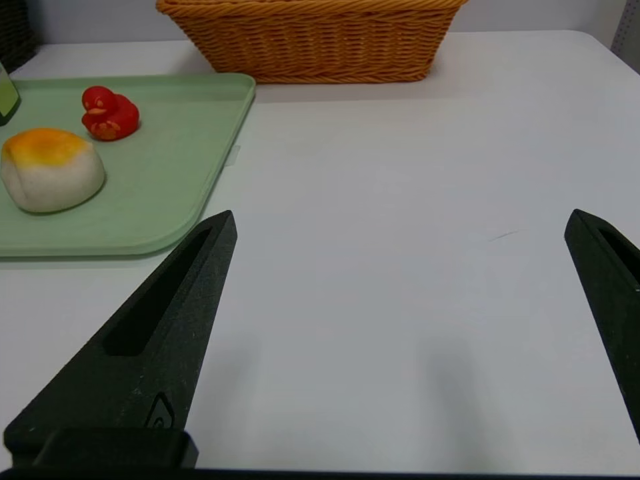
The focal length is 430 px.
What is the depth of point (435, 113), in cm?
40.0
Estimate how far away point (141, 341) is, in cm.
8.2
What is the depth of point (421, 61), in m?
0.435
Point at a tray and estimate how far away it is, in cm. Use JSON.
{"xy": [199, 167], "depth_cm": 33.7}
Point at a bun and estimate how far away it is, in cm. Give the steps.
Position in the image: (51, 169)
Edges: (41, 128), (62, 210)
Apparent span = √((62 - 41)² + (210 - 128)²) = 85 px
True span ≈ 5.9 cm
Depth = focal length × true span / apparent span = 430 × 5.9 / 85 = 29.8 cm
